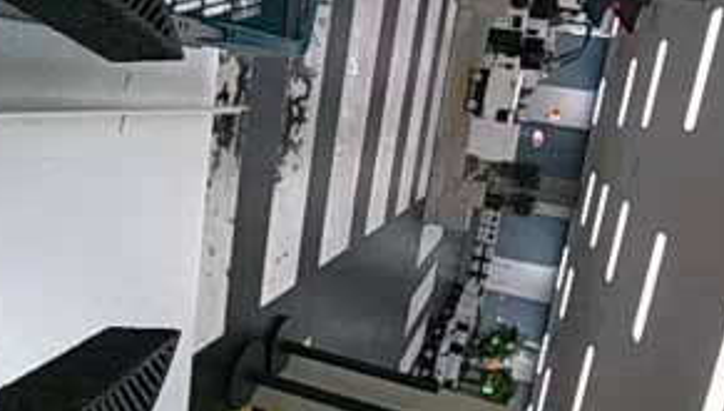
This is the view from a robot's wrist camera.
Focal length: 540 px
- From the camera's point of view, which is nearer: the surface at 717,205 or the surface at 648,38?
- The surface at 717,205.
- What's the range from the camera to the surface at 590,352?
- 824 cm.
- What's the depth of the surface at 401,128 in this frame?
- 467 cm.
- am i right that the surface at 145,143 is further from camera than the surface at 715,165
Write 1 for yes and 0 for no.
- 0
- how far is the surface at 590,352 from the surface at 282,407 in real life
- 694 cm.
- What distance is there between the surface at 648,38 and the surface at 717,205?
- 530 cm.
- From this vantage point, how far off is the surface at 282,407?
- 265 cm.
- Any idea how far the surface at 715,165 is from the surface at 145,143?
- 532 cm.
